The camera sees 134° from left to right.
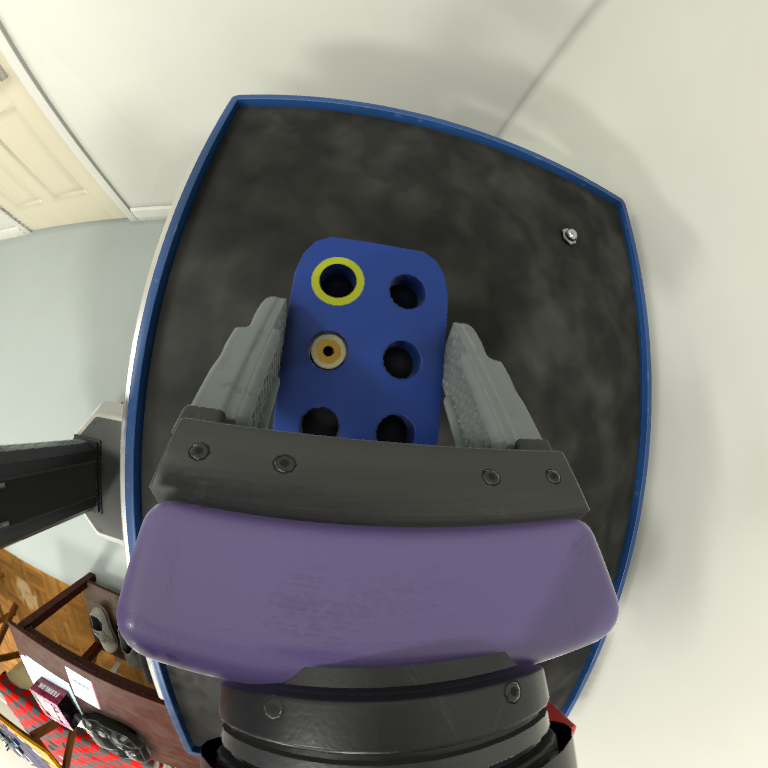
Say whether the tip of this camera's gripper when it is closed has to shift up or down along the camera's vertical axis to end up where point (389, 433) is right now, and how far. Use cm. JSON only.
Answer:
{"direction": "down", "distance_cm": 4.7}

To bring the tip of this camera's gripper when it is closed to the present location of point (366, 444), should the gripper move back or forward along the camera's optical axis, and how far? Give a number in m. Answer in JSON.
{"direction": "back", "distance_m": 0.083}

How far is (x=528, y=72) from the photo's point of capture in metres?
0.436

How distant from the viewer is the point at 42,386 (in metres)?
0.906

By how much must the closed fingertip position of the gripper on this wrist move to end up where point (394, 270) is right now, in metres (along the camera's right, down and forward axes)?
(0.013, -0.033, 0.003)

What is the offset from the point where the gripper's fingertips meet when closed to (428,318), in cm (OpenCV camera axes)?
(2.9, -0.9, 0.4)

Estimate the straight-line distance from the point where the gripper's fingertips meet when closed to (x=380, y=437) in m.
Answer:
0.050

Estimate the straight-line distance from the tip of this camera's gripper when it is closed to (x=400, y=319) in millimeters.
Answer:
17

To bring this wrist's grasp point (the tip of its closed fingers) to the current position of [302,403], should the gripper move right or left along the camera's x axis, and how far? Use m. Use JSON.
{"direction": "left", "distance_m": 0.028}

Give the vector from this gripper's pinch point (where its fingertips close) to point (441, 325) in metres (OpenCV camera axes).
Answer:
(0.036, -0.006, 0.005)

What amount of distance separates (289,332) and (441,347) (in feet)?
0.234

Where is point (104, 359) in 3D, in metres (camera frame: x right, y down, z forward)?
(-1.132, -0.099, 0.993)

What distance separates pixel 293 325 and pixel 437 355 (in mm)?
68

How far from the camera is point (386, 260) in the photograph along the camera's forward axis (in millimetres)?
154

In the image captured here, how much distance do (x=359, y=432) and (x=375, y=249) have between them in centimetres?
8.9

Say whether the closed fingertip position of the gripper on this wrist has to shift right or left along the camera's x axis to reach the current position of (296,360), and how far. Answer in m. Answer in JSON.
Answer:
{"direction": "left", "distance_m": 0.031}

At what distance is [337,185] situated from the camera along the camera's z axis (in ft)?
0.748

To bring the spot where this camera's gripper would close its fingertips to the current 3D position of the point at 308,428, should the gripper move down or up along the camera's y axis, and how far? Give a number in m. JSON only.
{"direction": "down", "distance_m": 0.044}

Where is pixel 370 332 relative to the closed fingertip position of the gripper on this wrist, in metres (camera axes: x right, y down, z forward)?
(0.002, -0.001, -0.002)

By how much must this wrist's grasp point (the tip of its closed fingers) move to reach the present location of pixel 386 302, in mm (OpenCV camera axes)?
(9, -16, 0)
